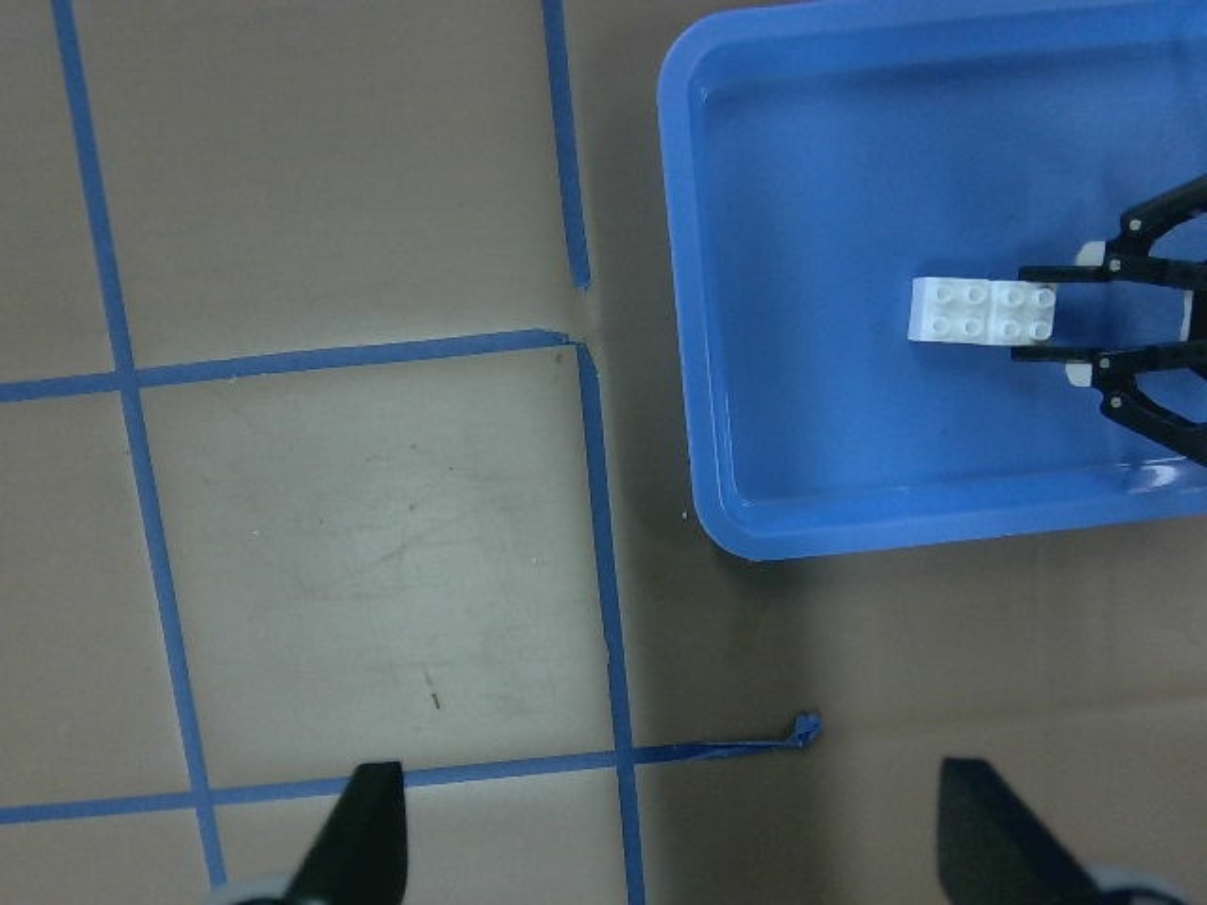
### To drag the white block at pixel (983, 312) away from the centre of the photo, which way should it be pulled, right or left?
Right

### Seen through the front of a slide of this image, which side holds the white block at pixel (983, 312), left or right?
Right

